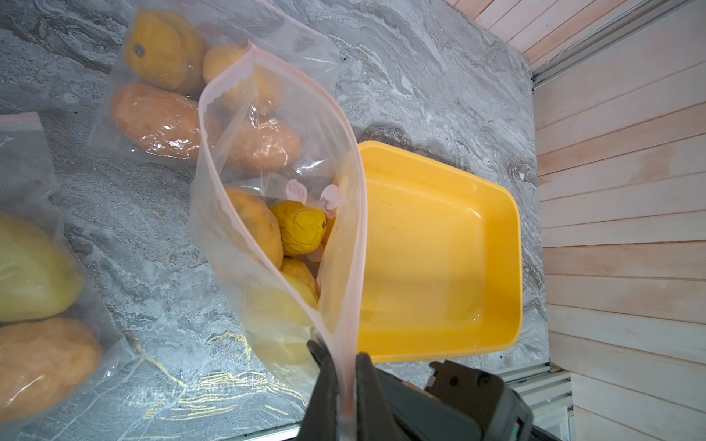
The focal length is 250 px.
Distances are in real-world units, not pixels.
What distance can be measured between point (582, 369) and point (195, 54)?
0.878 m

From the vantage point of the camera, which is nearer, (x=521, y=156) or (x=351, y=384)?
(x=351, y=384)

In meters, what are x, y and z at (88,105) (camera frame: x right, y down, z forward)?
(-0.254, -0.111, 0.244)

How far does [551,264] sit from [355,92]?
626mm

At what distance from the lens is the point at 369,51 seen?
0.406 metres

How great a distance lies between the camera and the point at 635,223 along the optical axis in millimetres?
508

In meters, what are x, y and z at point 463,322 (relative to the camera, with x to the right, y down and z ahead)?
(0.203, 0.157, 0.430)

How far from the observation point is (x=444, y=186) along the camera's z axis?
410mm

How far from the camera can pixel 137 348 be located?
0.794 feet

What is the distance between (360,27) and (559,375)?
0.794 m

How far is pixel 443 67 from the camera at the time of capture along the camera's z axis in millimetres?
487

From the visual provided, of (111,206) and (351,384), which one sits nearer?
(351,384)

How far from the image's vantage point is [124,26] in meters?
0.263

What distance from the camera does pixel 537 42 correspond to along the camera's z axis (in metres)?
0.598

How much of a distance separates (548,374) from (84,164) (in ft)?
2.823

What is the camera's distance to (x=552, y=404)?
1.760ft

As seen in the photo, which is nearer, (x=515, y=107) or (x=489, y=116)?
(x=489, y=116)

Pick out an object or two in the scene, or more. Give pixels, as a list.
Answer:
- clear zipper bag (275, 153)
